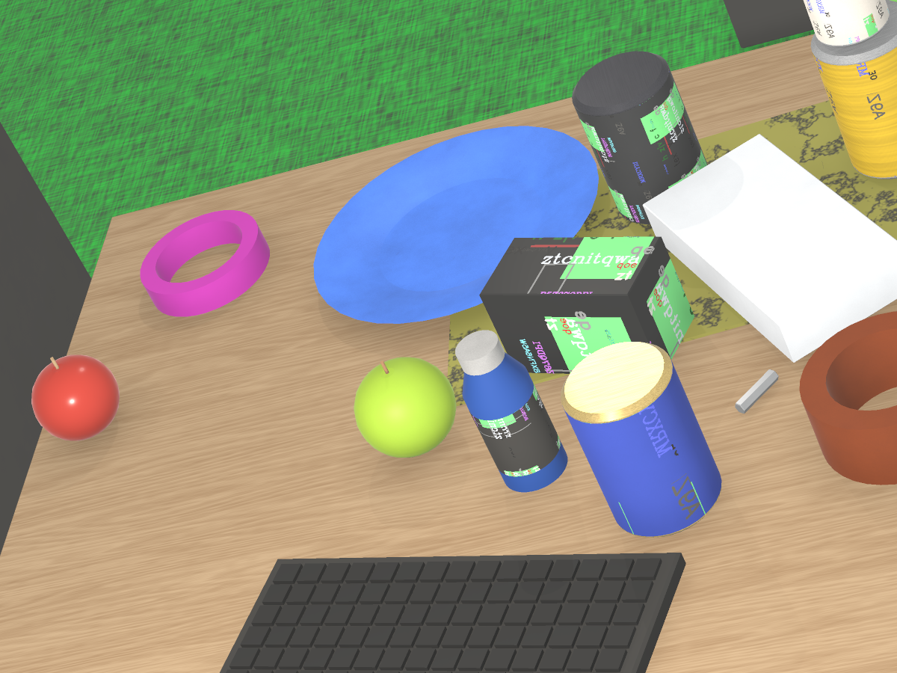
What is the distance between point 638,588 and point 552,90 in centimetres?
195.4

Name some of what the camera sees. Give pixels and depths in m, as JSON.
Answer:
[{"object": "can", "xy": [637, 128], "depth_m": 1.925}, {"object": "bottle", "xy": [509, 414], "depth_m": 1.765}]

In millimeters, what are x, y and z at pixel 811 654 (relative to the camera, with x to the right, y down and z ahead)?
(215, 189, 1593)

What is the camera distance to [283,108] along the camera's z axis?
149.25 inches

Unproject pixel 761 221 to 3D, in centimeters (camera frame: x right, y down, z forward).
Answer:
(21.8, -8.0, 187.5)

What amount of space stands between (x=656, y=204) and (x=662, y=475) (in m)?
0.31

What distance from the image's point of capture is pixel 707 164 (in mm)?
1992

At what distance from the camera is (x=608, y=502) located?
172.6 centimetres

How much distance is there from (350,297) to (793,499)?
46.2 centimetres

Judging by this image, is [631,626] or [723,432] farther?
[723,432]

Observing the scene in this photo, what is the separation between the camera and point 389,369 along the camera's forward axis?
1.86 meters

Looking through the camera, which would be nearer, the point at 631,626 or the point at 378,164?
the point at 631,626

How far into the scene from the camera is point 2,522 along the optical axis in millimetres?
2105

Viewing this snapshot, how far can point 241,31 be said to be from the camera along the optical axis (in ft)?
13.17

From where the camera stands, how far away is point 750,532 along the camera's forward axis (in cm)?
169.4

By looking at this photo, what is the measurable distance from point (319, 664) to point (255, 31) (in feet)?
7.81

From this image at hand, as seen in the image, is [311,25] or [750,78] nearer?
[750,78]

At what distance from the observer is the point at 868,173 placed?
191.8cm
